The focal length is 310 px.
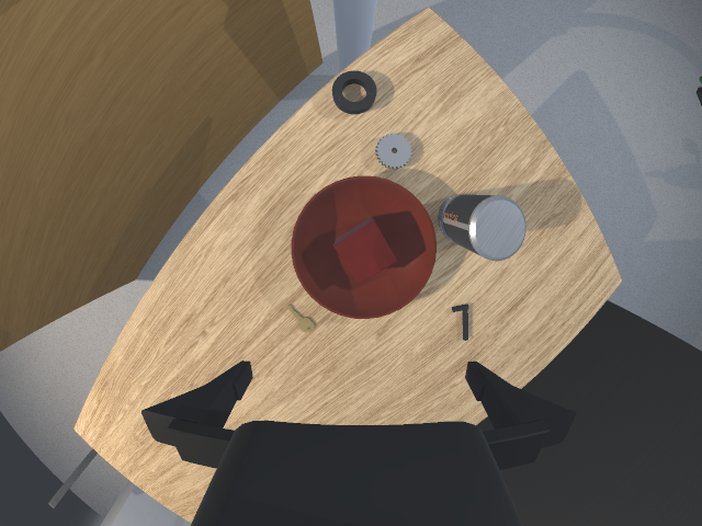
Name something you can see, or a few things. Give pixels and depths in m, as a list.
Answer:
- hex key [465,319]: 0.418 m
- cube [364,250]: 0.344 m
- can [484,225]: 0.274 m
- gear [395,145]: 0.359 m
- bowl [347,215]: 0.388 m

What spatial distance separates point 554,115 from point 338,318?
1319 millimetres

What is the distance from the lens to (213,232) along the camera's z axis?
396 millimetres

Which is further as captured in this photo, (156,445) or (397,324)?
(156,445)

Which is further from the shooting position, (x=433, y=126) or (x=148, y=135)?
(x=148, y=135)

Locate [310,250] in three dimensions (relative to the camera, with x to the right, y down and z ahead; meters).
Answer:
(-0.051, -0.016, 0.386)

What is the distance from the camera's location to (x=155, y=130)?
0.578 metres

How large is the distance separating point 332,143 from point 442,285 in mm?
243

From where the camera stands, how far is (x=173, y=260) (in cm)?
40.4

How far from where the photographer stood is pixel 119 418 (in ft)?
1.587

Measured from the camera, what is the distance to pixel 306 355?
438 mm

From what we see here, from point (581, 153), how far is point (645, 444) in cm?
127.9

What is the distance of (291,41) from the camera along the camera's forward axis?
70.6cm

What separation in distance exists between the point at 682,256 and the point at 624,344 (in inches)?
72.89

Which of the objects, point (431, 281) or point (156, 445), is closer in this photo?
point (431, 281)

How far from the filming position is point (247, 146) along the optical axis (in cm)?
107.2

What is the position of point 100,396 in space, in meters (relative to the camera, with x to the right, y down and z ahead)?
(-0.556, 0.296, 0.471)

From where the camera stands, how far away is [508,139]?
36.8cm
